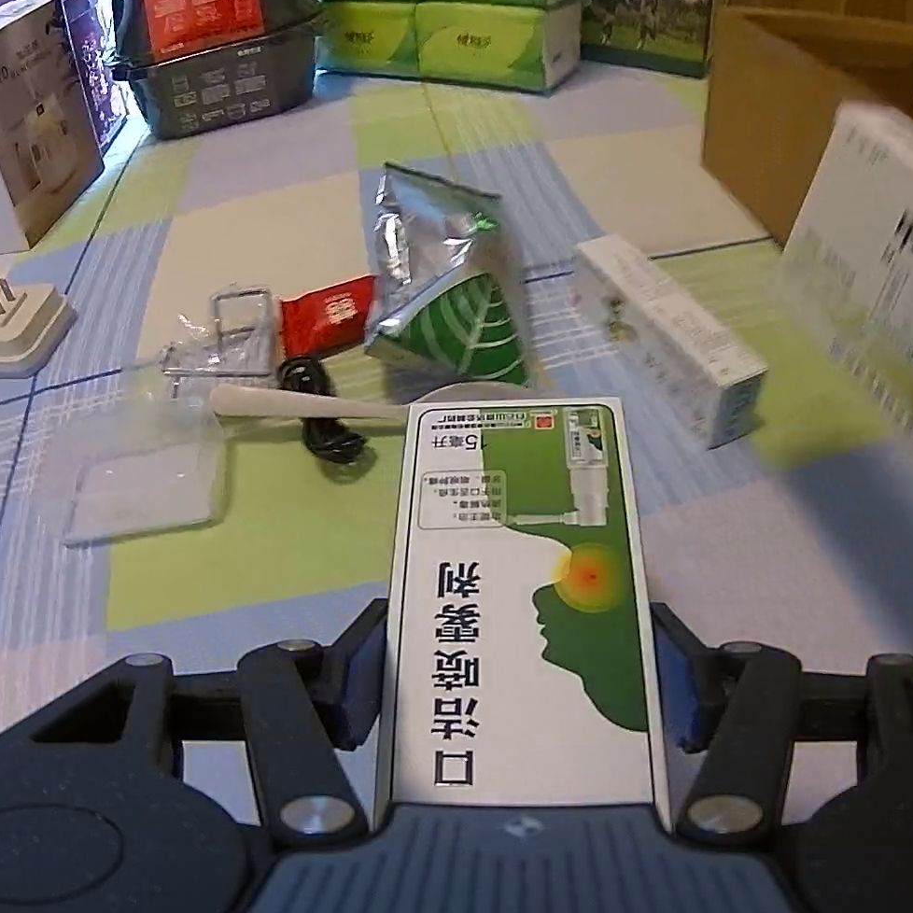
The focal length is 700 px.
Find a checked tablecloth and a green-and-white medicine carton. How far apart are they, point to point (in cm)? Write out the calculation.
Checked tablecloth: at (70, 376), depth ≈ 34.8 cm
Green-and-white medicine carton: at (527, 591), depth ≈ 13.8 cm
Difference across the image ≈ 27.7 cm
Depth difference = 34.8 - 13.8 = 21.0 cm
Distance = sqrt(difference across the image^2 + depth difference^2) = sqrt(27.7^2 + 21.0^2) = 34.8 cm
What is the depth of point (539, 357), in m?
0.353
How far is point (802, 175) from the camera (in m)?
0.370
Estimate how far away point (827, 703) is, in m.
0.087
